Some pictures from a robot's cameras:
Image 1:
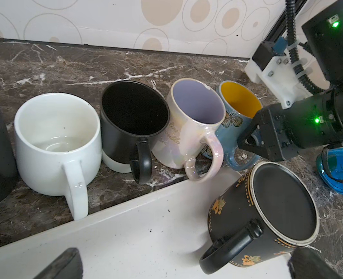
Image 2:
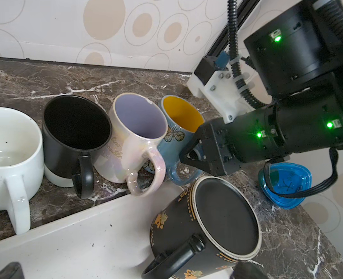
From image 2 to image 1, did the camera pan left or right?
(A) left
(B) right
(A) left
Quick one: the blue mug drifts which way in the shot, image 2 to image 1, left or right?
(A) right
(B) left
(A) right
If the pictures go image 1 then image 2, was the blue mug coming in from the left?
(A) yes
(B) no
(B) no
